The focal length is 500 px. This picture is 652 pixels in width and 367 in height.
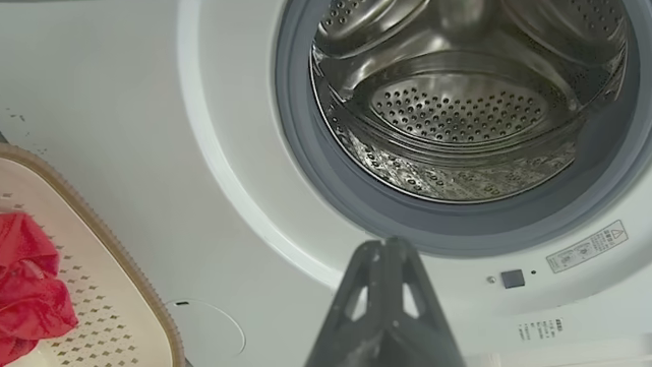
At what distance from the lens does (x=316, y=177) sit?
1.662 ft

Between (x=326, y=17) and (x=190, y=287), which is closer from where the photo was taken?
(x=326, y=17)

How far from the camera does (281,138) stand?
1.628 feet

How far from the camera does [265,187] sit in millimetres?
525

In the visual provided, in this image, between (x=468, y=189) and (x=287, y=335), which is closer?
(x=468, y=189)

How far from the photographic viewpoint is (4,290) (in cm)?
47.0

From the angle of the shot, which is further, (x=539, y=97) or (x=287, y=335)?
(x=287, y=335)

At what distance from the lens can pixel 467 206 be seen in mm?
521

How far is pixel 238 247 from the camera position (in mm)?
555

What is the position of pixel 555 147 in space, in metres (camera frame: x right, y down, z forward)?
(0.224, -0.036, 0.468)

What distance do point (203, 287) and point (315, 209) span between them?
180 mm

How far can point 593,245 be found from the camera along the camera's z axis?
18.21 inches

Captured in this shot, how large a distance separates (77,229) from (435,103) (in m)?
0.35

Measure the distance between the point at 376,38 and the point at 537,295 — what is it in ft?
1.02

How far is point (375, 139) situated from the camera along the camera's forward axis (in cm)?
51.3

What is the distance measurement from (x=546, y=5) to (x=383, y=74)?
0.16 meters

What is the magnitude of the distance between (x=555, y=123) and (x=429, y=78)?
129 mm

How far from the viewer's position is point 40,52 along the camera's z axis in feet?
1.63

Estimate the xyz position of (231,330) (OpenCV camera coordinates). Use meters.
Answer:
(-0.118, 0.186, 0.634)

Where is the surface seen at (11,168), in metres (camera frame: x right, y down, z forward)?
(-0.252, -0.011, 0.437)

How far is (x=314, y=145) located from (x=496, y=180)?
189 mm
